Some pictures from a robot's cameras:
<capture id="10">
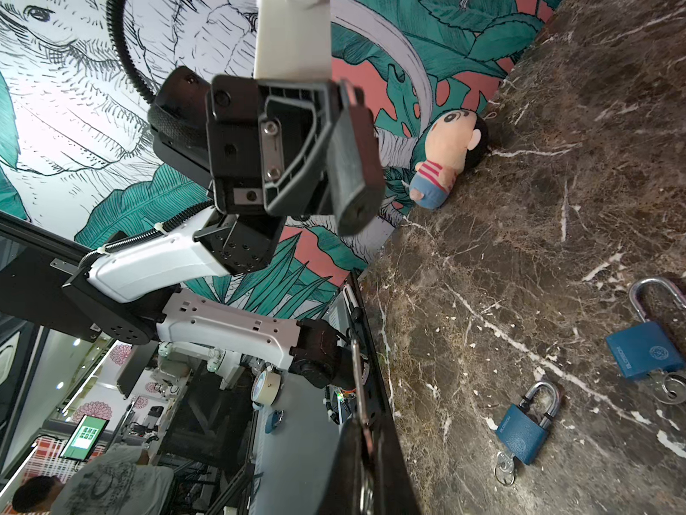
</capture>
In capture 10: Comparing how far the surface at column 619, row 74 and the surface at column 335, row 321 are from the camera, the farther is the surface at column 335, row 321.
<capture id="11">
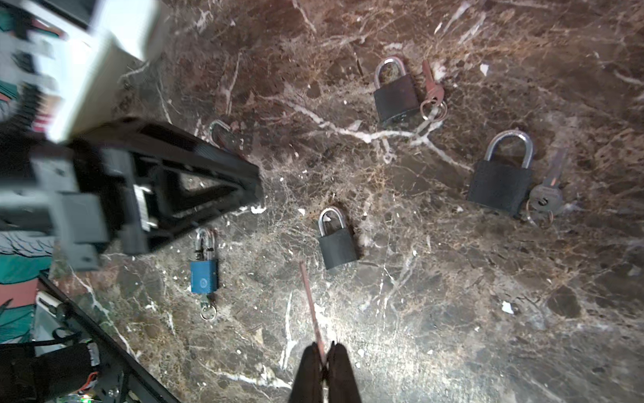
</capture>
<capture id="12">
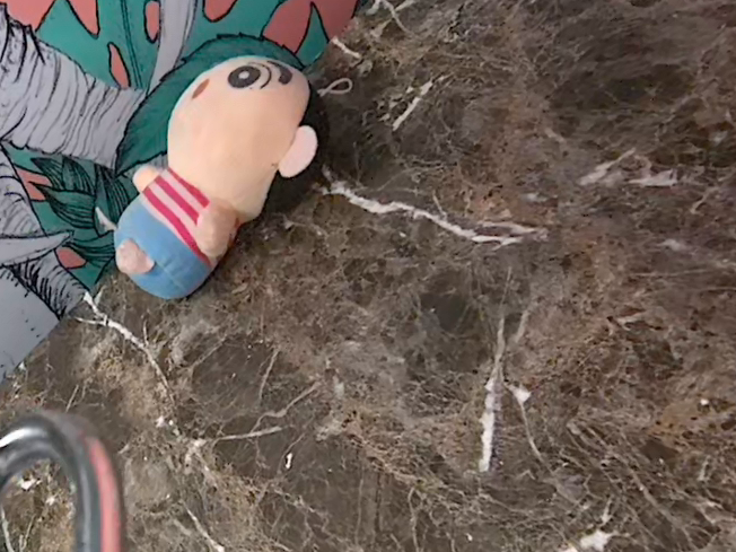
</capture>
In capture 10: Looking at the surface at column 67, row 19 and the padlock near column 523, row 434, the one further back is the surface at column 67, row 19.
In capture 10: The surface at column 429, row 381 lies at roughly 39.2 centimetres from the camera.
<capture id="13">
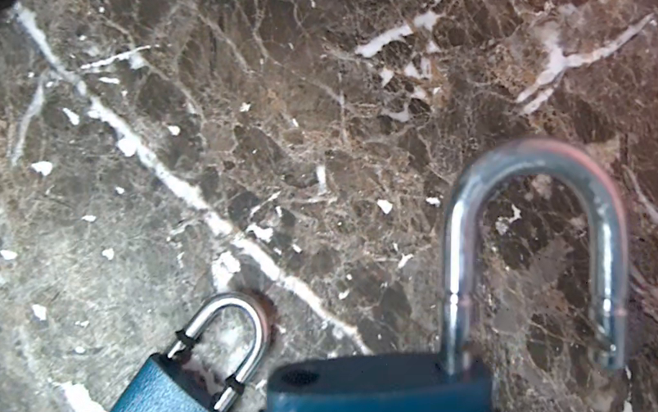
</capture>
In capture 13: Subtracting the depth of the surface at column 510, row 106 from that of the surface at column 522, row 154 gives -13.6 centimetres.
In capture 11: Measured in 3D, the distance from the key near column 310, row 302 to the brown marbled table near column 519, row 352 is 15.7 centimetres.
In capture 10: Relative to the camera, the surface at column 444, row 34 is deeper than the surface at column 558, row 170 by 21.6 centimetres.
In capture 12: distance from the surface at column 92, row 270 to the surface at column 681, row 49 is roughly 45.7 centimetres
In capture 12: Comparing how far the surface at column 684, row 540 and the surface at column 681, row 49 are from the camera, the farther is the surface at column 681, row 49.
